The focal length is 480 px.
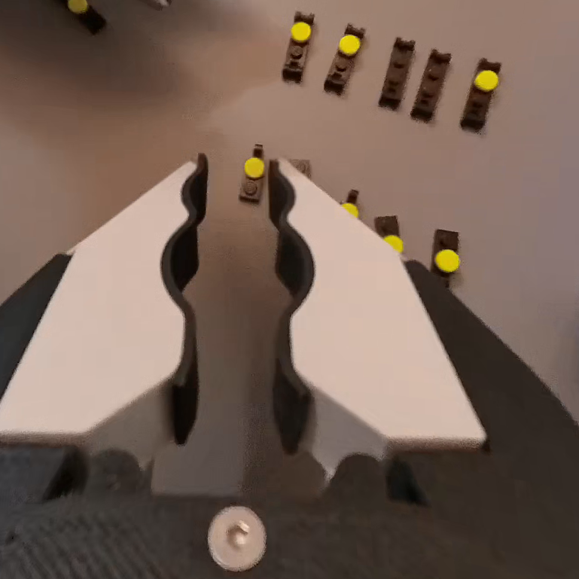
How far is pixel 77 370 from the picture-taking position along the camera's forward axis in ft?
0.236

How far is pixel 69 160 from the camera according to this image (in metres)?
0.183

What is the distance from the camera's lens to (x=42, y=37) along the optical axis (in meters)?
0.182

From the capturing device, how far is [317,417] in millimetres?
76

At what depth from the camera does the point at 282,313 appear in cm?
18.7

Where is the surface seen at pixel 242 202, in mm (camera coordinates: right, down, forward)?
(-20, -36, 187)

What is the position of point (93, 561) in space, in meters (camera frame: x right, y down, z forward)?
(-0.020, 0.026, 0.052)

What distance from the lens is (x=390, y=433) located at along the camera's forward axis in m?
0.070

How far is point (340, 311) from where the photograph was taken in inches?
3.35

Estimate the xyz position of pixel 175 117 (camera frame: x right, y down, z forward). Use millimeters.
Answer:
(-48, -72, 185)

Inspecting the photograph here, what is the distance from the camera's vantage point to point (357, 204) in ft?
0.621

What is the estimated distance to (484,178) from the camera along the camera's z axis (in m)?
0.192
